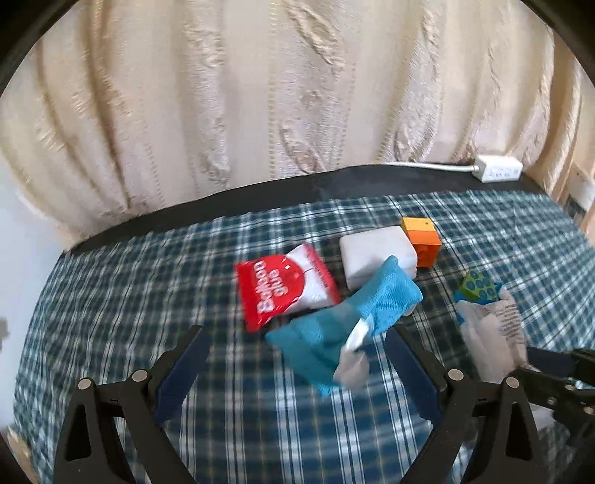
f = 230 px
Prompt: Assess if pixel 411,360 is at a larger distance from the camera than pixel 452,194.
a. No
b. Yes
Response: a.

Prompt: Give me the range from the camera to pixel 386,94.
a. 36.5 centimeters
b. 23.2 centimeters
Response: b.

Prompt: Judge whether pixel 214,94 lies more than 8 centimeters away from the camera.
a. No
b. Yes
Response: b.

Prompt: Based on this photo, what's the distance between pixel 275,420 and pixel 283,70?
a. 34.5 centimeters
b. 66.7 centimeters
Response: a.

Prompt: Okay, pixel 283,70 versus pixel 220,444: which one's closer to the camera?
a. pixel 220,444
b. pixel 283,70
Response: a.

